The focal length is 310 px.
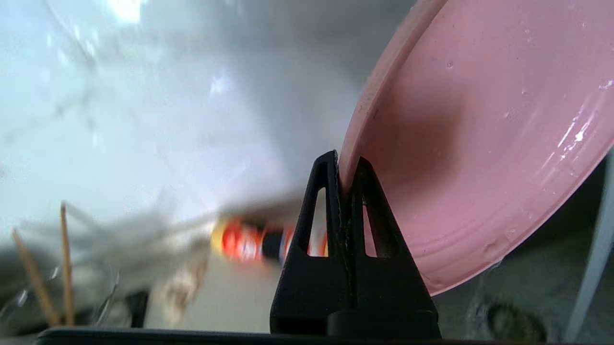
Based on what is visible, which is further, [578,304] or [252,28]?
[578,304]

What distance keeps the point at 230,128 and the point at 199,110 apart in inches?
1.73

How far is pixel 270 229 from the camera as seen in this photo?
46.5 cm

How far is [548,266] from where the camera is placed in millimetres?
531

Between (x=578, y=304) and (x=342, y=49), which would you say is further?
(x=578, y=304)

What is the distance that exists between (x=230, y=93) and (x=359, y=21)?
0.548ft

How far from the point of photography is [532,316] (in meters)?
0.50

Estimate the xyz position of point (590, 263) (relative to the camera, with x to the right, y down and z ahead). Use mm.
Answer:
(476, 150, 520)

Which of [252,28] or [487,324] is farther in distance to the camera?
[487,324]

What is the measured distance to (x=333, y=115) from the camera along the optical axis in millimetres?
411

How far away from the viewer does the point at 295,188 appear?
0.48 meters

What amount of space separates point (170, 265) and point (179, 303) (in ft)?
0.23

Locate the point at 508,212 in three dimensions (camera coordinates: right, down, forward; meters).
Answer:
(0.148, 0.028, 0.227)

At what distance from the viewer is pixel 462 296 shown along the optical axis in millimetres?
541

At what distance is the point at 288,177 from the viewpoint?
0.47 metres

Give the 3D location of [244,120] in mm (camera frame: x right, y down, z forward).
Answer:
(-78, -69, 399)

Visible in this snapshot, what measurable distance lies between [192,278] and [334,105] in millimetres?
346

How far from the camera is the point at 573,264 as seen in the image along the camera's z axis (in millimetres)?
524

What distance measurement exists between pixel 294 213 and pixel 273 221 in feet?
0.12

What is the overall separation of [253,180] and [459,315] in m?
0.41

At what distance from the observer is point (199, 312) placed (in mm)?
455
